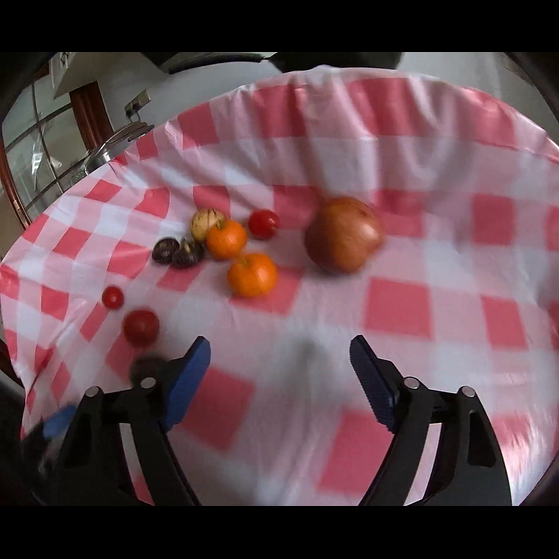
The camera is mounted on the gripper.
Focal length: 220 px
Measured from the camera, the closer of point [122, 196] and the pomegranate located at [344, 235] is the pomegranate located at [344, 235].
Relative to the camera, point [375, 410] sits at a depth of 0.07 m.
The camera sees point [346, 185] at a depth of 0.19 m.
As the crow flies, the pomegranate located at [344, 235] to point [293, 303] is 0.07 m.
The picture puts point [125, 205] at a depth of 0.25 m.
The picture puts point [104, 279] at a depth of 0.23 m.
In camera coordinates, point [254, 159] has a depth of 0.20 m.
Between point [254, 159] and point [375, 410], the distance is 0.24 m.
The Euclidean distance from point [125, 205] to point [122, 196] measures 0.03 m.
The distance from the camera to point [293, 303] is 0.17 m.
